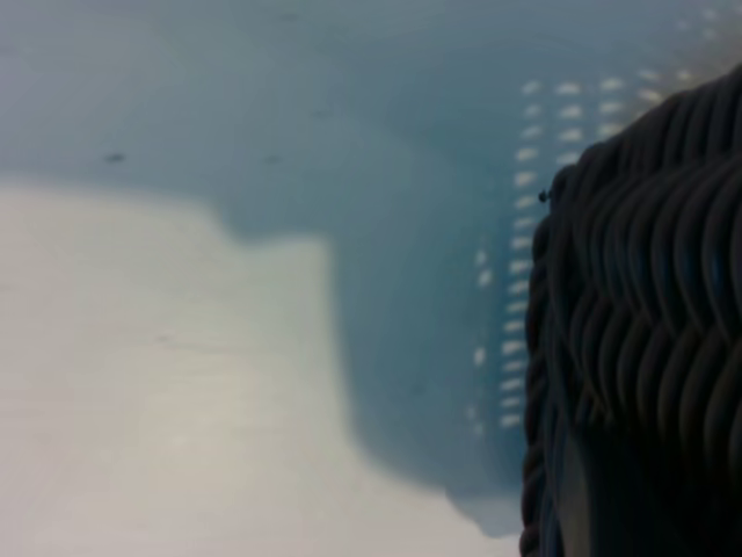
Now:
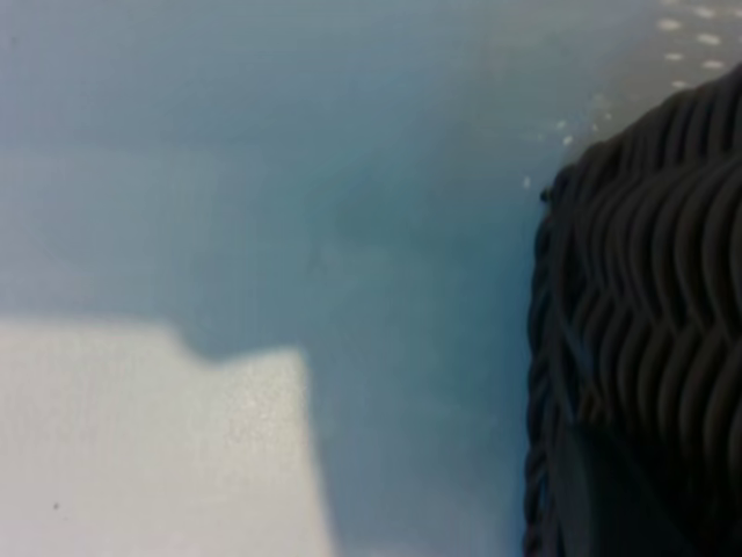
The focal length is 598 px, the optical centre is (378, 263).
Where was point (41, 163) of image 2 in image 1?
out of view
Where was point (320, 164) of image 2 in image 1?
out of view
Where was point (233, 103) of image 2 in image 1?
out of view
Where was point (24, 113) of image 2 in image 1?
out of view
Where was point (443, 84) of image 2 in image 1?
out of view
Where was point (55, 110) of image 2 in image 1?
out of view
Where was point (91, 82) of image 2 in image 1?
out of view
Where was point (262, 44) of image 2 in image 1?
out of view
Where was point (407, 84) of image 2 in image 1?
out of view
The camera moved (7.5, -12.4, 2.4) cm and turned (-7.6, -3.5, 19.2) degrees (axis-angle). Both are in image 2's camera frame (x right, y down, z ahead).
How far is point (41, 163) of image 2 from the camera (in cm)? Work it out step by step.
Same point in image 1: out of view, so can't triangulate
Estimated depth ≈ 11.0 cm
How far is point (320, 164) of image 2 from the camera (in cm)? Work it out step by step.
Same point in image 1: out of view, so can't triangulate
Estimated depth ≈ 12.8 cm
